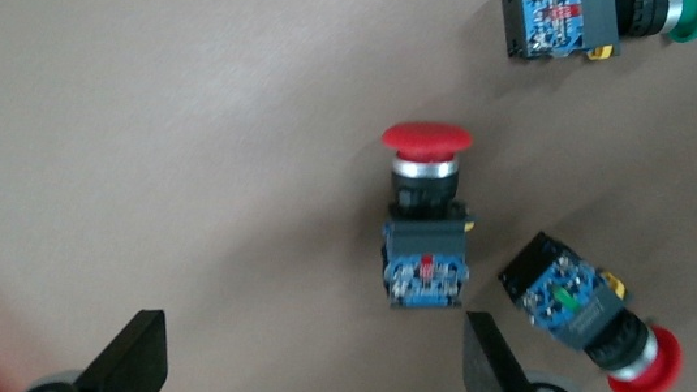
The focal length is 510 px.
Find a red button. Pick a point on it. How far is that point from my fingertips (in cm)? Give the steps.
Where the fingertips would meet: pixel (316, 322), depth ~ 16.4 cm
Red button: pixel (424, 142), depth ~ 20.5 cm
Ahead = object depth - fingertip depth = 20.5 - 16.4 = 4.1 cm
Right of the fingertips ~ 4.1 cm
Down from the fingertips ~ -5.8 cm
Distance = sqrt(ahead**2 + right**2 + down**2) = sqrt(4.1**2 + 4.1**2 + (-5.8)**2) = 8.2 cm
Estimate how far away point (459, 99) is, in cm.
23.7
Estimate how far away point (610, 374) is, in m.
0.231
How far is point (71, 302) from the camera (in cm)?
24.6
